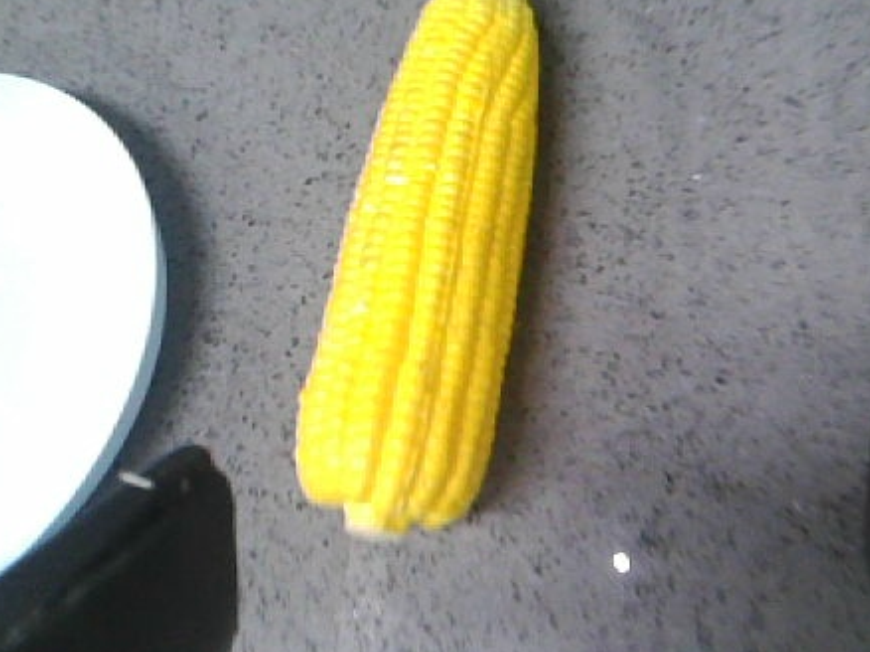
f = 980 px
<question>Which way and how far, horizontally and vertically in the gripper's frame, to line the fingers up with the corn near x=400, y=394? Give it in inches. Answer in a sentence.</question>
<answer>It's 1.5 inches to the left and 1.9 inches down in the gripper's frame.</answer>
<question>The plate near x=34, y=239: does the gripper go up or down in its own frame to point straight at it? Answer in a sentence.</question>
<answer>Go down.</answer>
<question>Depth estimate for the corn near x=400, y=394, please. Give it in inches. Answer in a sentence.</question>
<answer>I'd say 9.4 inches.</answer>
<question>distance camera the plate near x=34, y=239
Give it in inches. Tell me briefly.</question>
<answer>Close to 13.1 inches.</answer>
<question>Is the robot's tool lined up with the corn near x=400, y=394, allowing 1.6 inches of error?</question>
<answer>nope</answer>
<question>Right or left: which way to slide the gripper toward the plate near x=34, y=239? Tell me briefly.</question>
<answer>Left.</answer>
